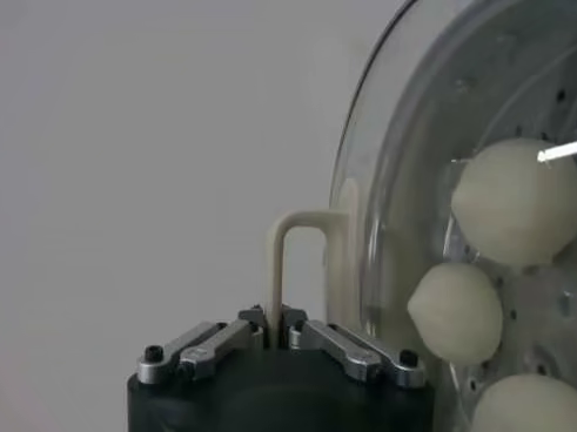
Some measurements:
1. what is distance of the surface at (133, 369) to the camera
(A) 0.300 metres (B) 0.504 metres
B
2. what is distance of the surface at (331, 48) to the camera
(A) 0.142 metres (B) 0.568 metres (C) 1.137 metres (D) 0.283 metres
B
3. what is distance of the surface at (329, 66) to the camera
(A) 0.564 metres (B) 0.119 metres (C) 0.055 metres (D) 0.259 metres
A
